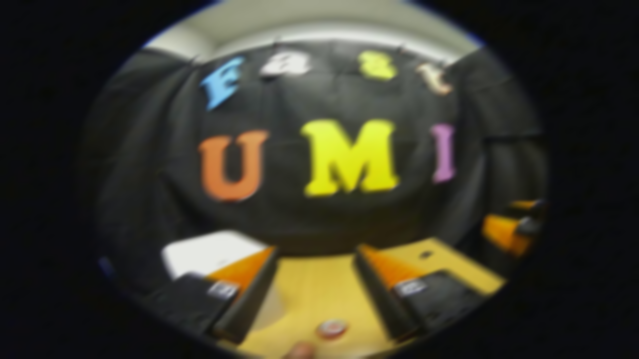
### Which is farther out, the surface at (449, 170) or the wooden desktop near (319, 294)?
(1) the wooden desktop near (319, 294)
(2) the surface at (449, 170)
2

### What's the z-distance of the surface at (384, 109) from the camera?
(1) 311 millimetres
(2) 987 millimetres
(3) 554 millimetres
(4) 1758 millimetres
3

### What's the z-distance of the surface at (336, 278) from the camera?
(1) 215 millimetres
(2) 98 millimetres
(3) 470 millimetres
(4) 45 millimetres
3

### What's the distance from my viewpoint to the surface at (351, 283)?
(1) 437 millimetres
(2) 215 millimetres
1

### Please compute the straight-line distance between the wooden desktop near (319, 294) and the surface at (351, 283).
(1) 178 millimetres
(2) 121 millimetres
2

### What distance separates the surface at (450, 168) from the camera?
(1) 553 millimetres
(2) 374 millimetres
1

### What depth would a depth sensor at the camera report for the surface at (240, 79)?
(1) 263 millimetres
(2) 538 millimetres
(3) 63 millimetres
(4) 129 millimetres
2

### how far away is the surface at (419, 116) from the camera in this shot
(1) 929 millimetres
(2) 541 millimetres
2

